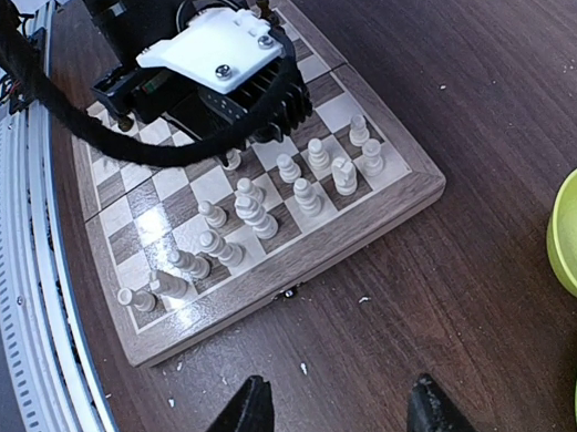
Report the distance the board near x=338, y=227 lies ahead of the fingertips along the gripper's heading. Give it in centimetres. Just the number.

17.5

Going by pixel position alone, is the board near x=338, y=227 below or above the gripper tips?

above

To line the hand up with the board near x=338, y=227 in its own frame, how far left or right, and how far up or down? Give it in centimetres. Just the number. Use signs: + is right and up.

(0.2, -4.6)

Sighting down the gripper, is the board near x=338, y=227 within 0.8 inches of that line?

nope

